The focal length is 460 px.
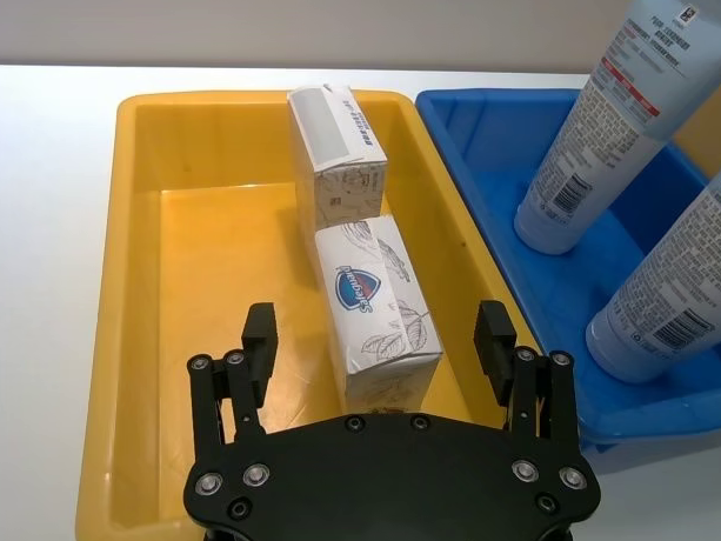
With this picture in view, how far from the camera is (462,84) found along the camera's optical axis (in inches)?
18.15

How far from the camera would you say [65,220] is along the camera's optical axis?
30.2 cm

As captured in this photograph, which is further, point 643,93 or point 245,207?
point 245,207

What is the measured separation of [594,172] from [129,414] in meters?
0.278

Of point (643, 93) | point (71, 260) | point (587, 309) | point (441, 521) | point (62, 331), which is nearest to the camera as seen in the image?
point (441, 521)

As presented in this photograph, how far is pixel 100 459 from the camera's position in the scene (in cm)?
16.1

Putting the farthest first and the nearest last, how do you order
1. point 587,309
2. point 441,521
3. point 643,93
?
point 587,309 > point 643,93 > point 441,521

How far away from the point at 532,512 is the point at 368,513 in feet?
0.114

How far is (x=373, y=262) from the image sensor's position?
173mm

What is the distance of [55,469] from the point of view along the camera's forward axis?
8.69 inches

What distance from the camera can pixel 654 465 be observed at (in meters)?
0.260

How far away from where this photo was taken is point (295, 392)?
257mm

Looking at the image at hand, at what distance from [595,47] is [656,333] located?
35.6cm

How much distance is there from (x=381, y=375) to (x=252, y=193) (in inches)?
8.73

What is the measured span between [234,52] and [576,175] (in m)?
0.310

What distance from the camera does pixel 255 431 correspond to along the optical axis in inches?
5.11

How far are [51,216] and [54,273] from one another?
1.81 inches

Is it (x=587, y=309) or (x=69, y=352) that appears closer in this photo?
(x=69, y=352)

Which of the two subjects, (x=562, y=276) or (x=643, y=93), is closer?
(x=643, y=93)

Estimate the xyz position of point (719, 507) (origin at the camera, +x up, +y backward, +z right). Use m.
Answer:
(-0.130, -0.253, 0.197)

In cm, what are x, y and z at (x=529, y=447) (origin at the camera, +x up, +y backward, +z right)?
(-4.3, -11.3, 4.2)

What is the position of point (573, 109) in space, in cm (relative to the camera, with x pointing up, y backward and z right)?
(10.1, -28.8, 13.4)

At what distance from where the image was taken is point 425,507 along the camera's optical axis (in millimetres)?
99
